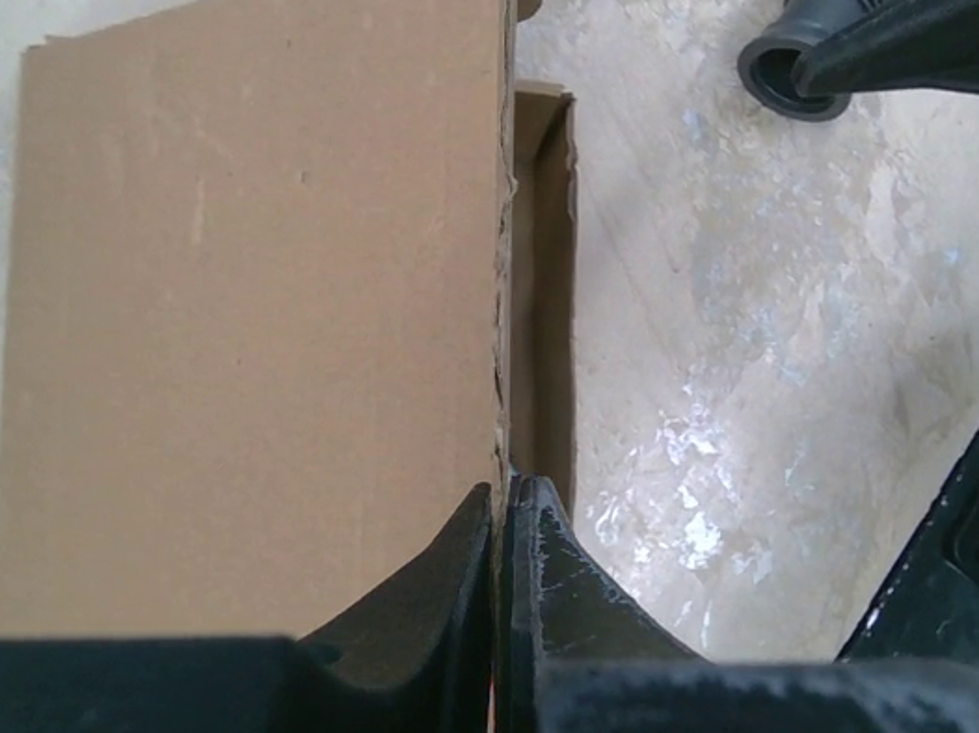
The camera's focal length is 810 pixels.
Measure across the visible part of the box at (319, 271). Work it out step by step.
Real size ≈ 20.1 cm
Edges: (12, 271), (572, 271)
Size in pixels = 572 − 12 = 560 px
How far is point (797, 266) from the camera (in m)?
0.387
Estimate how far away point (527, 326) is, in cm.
34.6
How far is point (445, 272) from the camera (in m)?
0.183
